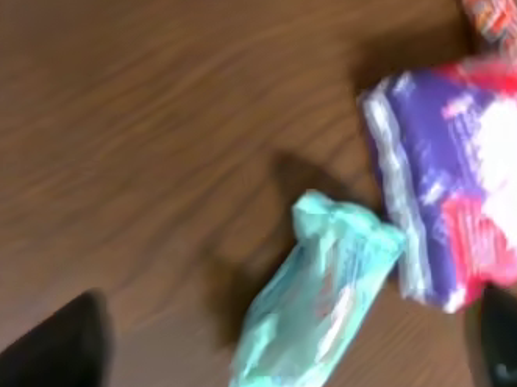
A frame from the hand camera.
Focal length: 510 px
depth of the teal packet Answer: 258 mm
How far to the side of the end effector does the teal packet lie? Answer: right: 15 mm
